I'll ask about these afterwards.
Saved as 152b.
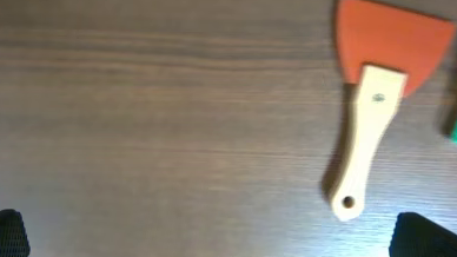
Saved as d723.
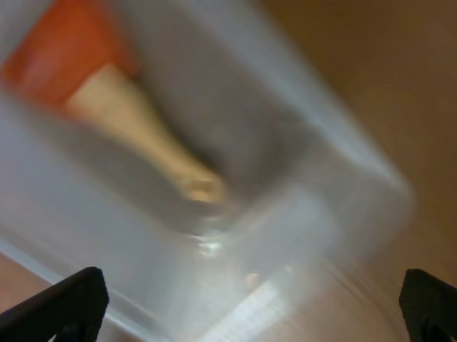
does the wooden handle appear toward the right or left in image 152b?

right

